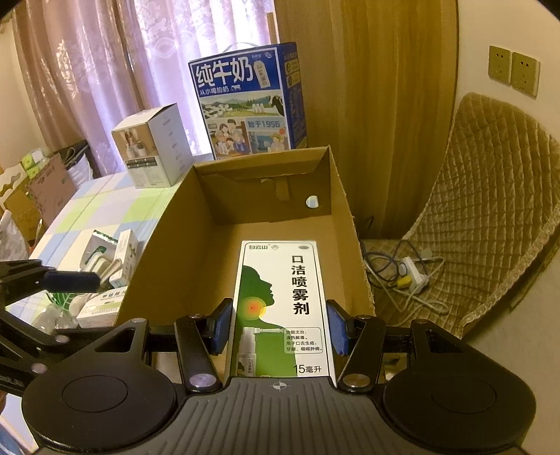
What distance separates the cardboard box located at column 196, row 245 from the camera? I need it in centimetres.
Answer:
around 37.6 centimetres
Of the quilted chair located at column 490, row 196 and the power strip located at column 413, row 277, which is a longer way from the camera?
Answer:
the power strip
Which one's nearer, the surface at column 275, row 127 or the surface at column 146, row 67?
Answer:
the surface at column 275, row 127
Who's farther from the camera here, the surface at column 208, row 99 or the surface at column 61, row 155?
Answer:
the surface at column 61, row 155
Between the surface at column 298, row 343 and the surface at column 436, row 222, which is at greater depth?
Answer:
the surface at column 436, row 222
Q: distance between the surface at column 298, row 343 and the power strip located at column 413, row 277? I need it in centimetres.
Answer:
around 65.9 centimetres
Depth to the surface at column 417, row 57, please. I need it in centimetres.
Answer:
around 48.8 centimetres
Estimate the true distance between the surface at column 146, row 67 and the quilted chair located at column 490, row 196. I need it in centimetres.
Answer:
around 163.2 centimetres
